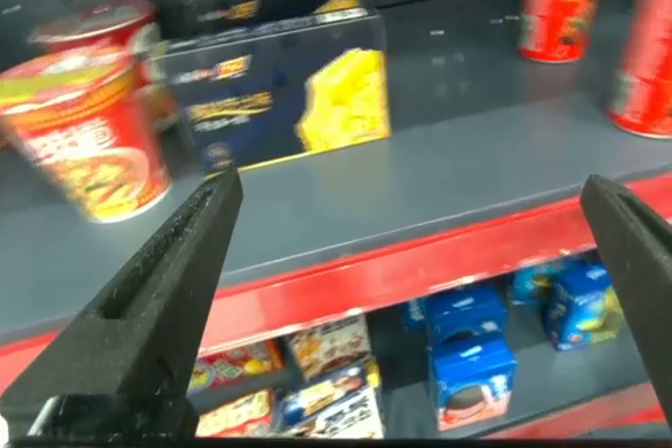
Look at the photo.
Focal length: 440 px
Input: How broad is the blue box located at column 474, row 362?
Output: 103 mm or so.
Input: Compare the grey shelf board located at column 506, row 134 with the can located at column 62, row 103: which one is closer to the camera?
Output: Closer: the can
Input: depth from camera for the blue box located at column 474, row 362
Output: 517 mm, roughly.
